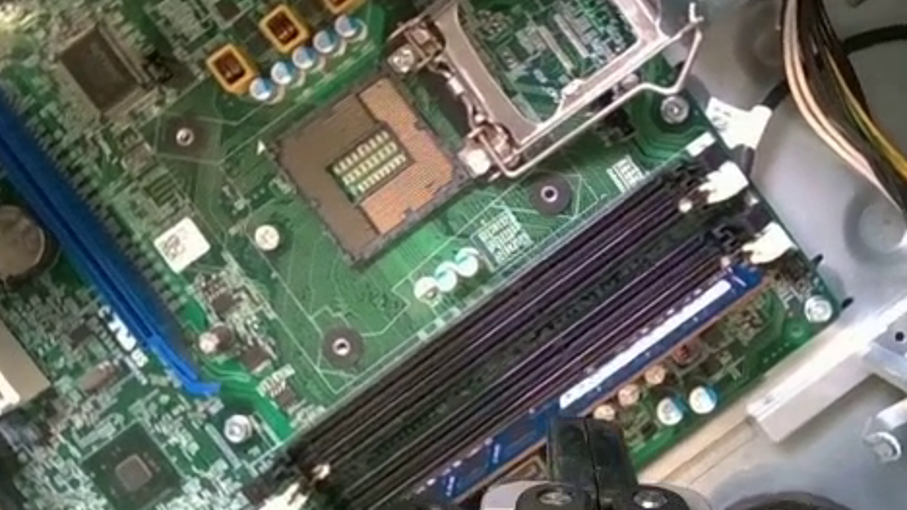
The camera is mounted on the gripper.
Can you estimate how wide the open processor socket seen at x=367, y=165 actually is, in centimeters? 3.8 centimeters
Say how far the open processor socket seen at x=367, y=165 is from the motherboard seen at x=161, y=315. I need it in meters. 0.071 meters
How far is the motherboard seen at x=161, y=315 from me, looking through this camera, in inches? 8.4 inches
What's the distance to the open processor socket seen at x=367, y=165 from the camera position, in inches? 8.6 inches
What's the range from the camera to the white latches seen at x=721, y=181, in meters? 0.203 meters
